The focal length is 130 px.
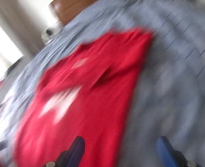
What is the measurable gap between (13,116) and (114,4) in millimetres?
1269

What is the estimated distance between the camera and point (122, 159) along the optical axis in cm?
13.8

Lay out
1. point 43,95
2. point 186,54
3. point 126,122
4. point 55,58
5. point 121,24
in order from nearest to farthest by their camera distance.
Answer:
point 126,122 → point 186,54 → point 43,95 → point 121,24 → point 55,58

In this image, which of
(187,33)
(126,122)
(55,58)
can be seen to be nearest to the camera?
(126,122)

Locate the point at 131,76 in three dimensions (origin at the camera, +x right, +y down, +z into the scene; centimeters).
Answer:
(5.3, -1.4, 23.4)

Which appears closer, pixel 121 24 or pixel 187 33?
pixel 187 33

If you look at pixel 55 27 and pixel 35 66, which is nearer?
pixel 35 66

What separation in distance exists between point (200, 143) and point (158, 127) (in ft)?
0.196

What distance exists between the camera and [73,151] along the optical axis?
8.8 cm

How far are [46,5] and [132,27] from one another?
2.293 meters

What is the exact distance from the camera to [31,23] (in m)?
2.213

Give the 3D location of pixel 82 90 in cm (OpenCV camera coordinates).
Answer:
(-4.2, 1.5, 27.8)

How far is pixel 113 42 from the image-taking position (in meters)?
0.384

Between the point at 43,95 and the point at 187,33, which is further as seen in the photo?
the point at 43,95

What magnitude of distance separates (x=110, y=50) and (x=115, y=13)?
598mm

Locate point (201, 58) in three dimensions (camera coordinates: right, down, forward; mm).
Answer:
(178, -54, 184)

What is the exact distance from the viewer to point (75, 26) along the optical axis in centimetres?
130.8

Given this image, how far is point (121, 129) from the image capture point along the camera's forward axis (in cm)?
16.5

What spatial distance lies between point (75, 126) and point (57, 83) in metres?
0.187

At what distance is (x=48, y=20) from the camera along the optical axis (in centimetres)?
216.2

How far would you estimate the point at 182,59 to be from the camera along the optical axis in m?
0.205

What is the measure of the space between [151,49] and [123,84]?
124mm

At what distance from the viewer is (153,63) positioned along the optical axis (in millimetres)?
244
